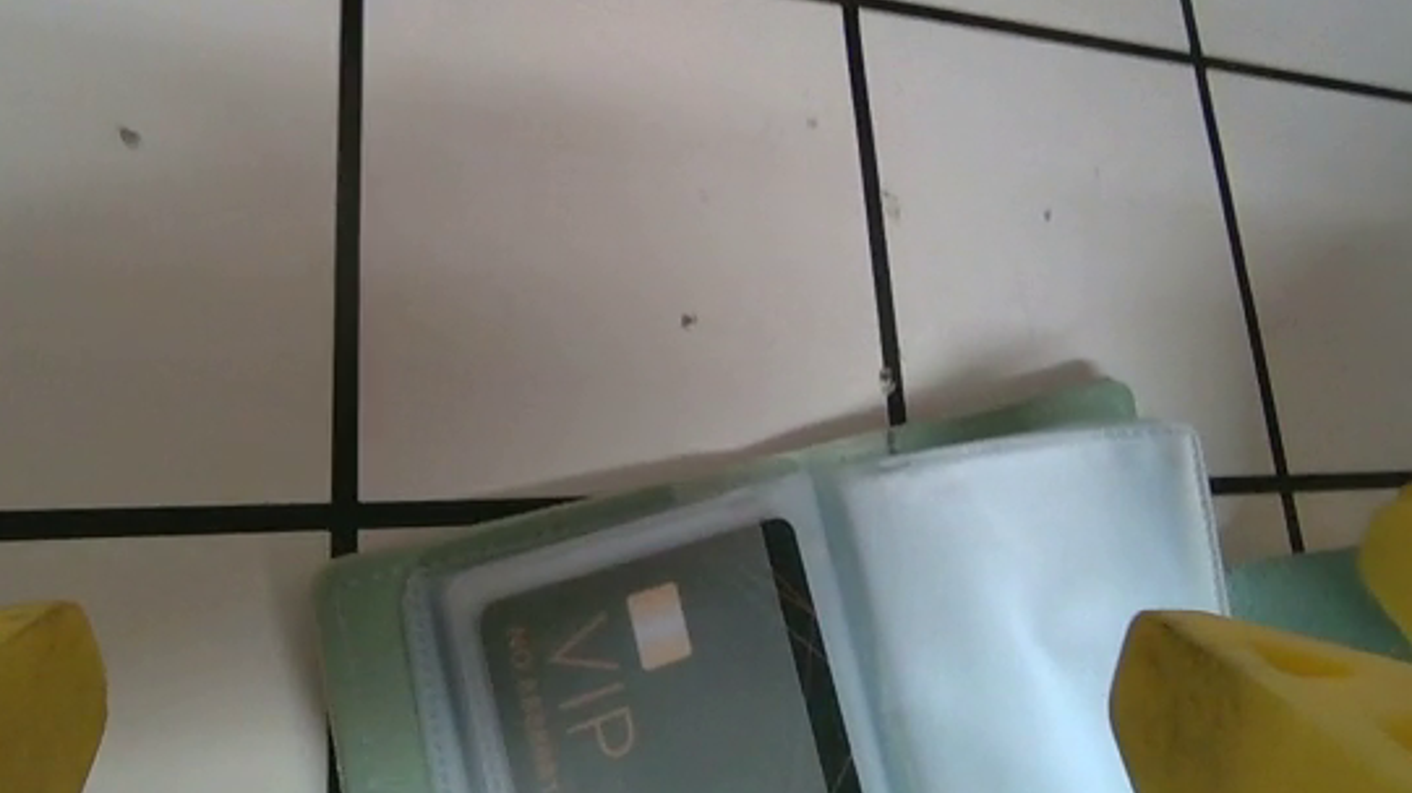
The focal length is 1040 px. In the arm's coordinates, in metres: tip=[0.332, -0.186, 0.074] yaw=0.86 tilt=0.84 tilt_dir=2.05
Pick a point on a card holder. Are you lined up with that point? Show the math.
Card holder: pixel (1016, 564)
Going straight down, the gripper lands at: (437, 636)
Offset right in the picture: about 0.102 m
Offset up in the picture: about 0.012 m
Picture right, in the arm's axes = (cos(yaw), sin(yaw)) = (cos(0.86), sin(0.86)) = (0.652, 0.758)
Picture up, in the arm's axes = (-sin(yaw), cos(yaw)) = (-0.758, 0.652)
Move = offset right * picture right + offset up * picture up = 0.102 * (0.652, 0.758) + 0.012 * (-0.758, 0.652) = (0.057, 0.085) m
Target = tip + move = (0.332, -0.186) + (0.057, 0.085) = (0.389, -0.101) m
Distance to move = sqrt(0.057^2 + 0.085^2) = 0.102 m
Lined up (within 0.02 m)? 0.102 >= 0.02, so no
